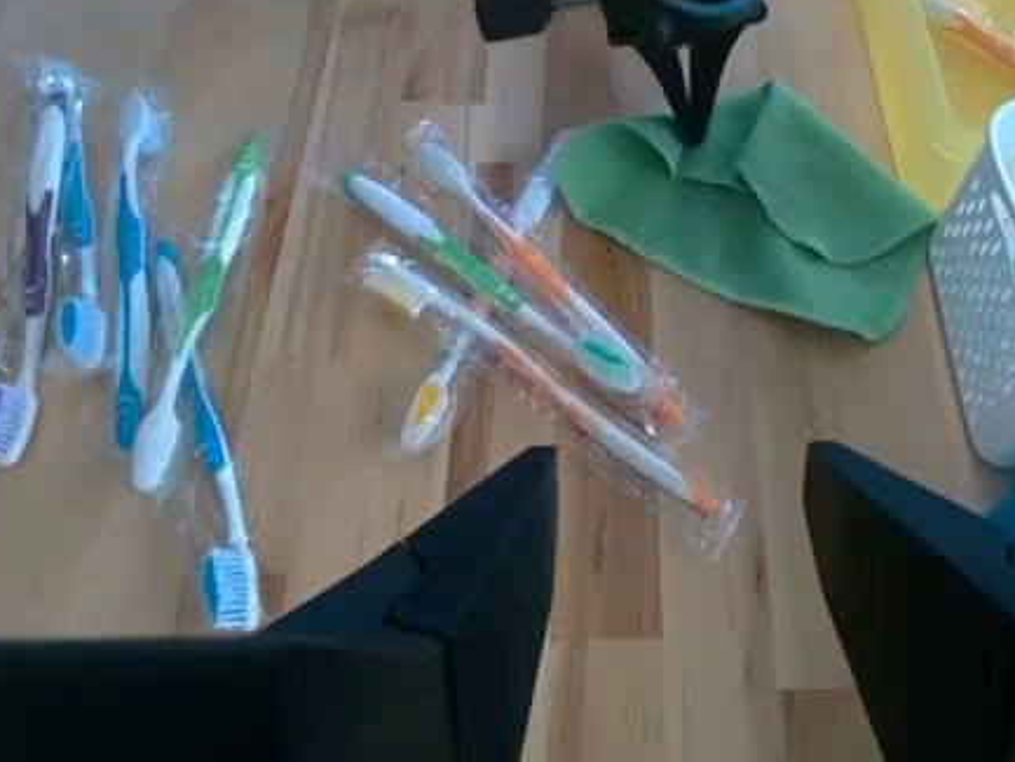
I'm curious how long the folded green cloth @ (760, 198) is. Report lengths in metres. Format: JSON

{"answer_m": 0.178}

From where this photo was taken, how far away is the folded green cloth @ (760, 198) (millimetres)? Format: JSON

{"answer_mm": 380}

